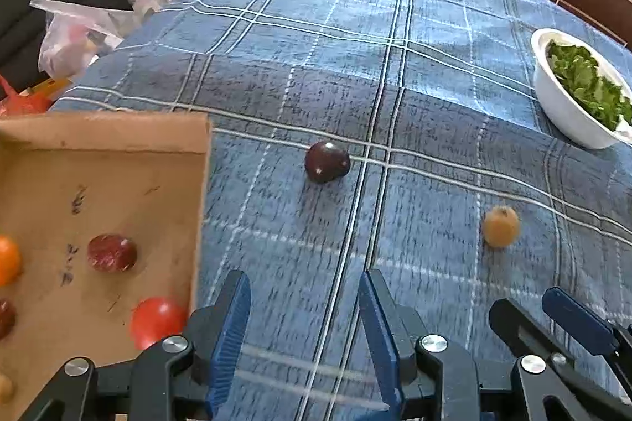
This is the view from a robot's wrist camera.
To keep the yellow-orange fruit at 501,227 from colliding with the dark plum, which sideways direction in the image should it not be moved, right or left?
left
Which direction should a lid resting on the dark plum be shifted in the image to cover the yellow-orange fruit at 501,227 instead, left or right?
right
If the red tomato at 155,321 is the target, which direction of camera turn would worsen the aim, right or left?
right
